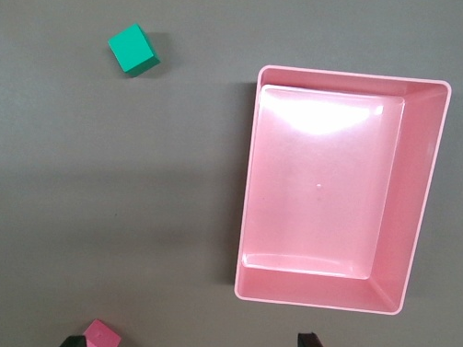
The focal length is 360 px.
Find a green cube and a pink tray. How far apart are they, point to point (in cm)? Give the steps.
Green cube: at (133, 51), depth ≈ 49.5 cm
Pink tray: at (346, 143), depth ≈ 55.5 cm
Gap across the image ≈ 34.0 cm
Depth gap = 55.5 − 49.5 = 6.0 cm
Straight-line distance = √(gap across the image² + depth gap²) = √(34.0² + 6.0²) = 34.5 cm
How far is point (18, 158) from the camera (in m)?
0.591
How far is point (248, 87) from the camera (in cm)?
54.5
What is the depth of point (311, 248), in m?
0.600
